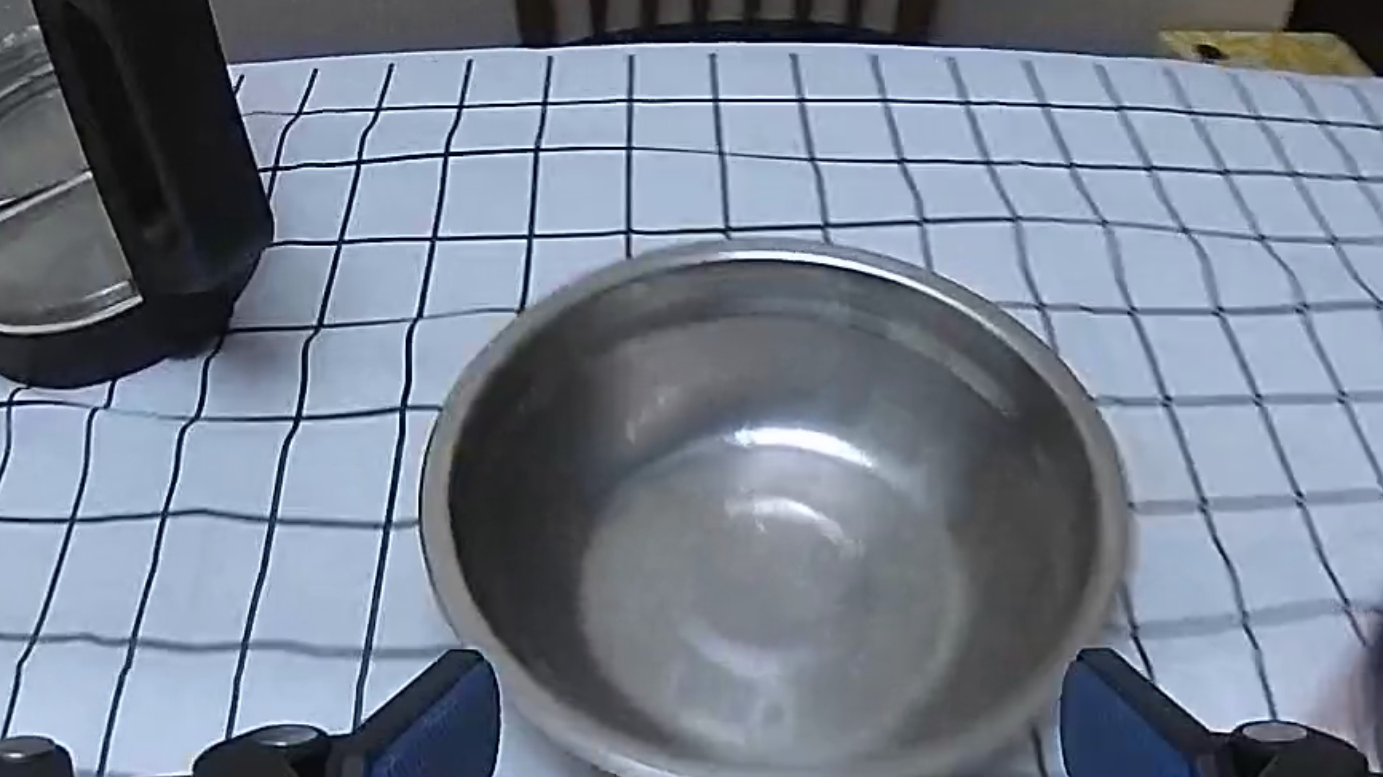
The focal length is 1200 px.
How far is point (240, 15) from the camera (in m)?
1.13
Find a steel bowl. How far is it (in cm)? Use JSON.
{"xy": [780, 536], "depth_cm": 36.3}
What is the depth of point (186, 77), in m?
0.29
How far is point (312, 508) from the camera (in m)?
0.36
